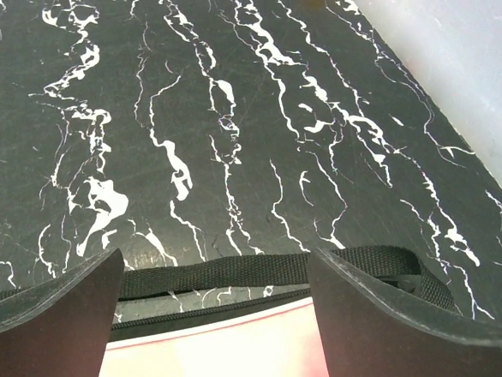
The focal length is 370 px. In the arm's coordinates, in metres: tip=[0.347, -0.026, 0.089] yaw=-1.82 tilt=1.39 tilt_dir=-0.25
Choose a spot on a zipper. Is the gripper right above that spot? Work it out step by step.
Zipper: at (168, 317)
Where the gripper would land: (219, 302)
Offset right in the picture ≈ -0.028 m
Offset up in the picture ≈ -0.006 m
Picture right, in the arm's axes = (cos(yaw), sin(yaw)) = (cos(-1.82), sin(-1.82)) = (-0.247, -0.969)
Picture up, in the arm's axes = (-sin(yaw), cos(yaw)) = (0.969, -0.247)
Move = offset right * picture right + offset up * picture up = -0.028 * (-0.247, -0.969) + (-0.006) * (0.969, -0.247) = (0.001, 0.029) m
Goal = tip + move = (0.347, -0.026) + (0.001, 0.029) = (0.348, 0.003) m
Distance to move = sqrt(0.001^2 + 0.029^2) = 0.029 m
Lined up (within 0.02 m)? 0.029 >= 0.02, so no
